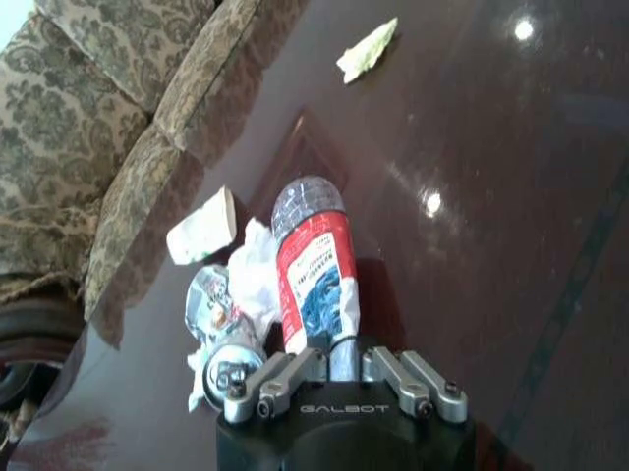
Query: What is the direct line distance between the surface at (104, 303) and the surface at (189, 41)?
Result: 1129 millimetres.
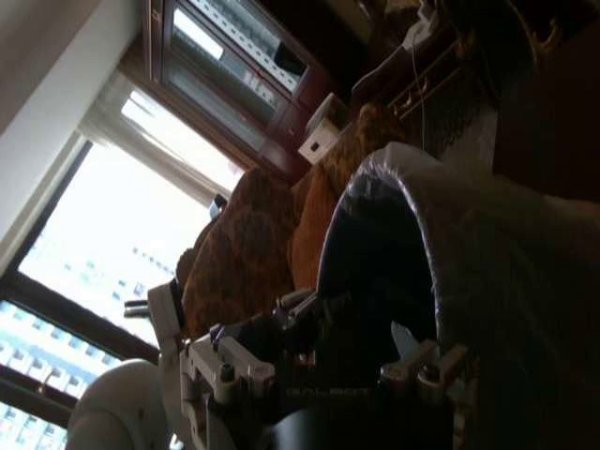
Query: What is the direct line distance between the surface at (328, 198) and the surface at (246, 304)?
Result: 515 millimetres.
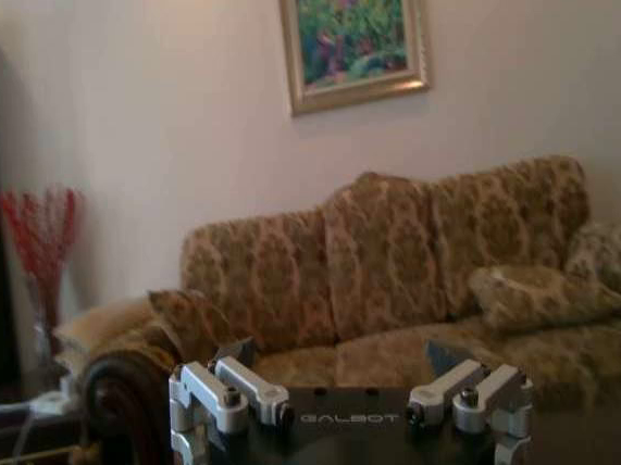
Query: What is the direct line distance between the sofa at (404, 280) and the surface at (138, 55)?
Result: 1775 millimetres.
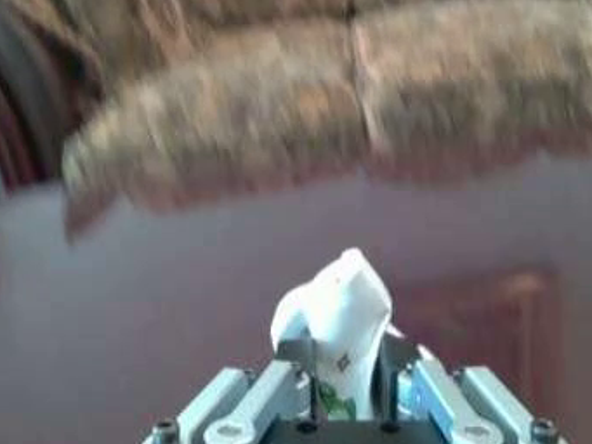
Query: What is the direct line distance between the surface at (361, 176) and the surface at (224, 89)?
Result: 523 millimetres.
